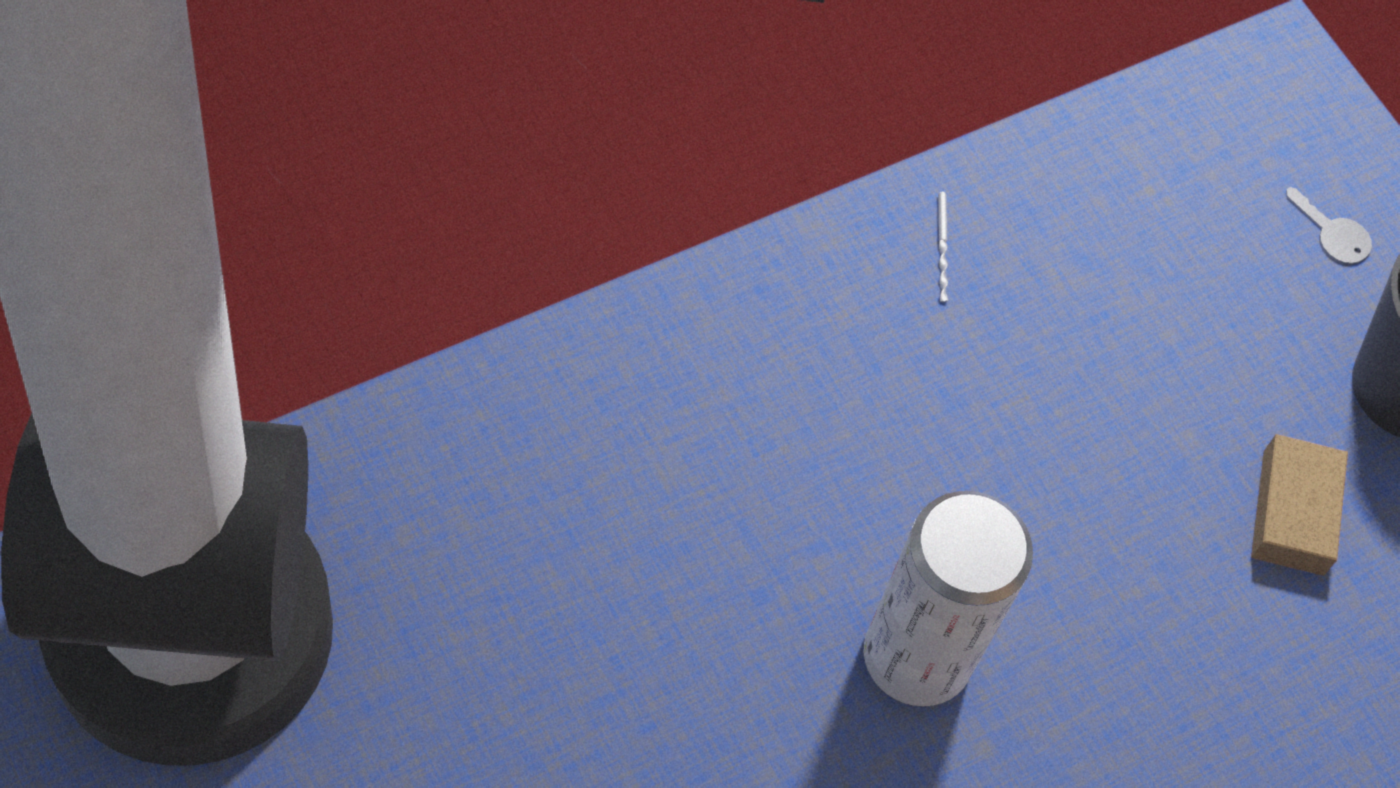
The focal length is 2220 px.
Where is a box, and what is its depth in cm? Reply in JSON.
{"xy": [1299, 505], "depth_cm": 109.2}
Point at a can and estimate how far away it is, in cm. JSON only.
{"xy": [947, 597], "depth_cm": 93.1}
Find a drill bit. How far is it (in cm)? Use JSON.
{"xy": [942, 243], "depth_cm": 116.4}
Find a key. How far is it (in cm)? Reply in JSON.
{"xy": [1335, 233], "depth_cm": 119.1}
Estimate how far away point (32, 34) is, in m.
0.62
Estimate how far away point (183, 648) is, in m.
0.91
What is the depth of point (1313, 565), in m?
1.09
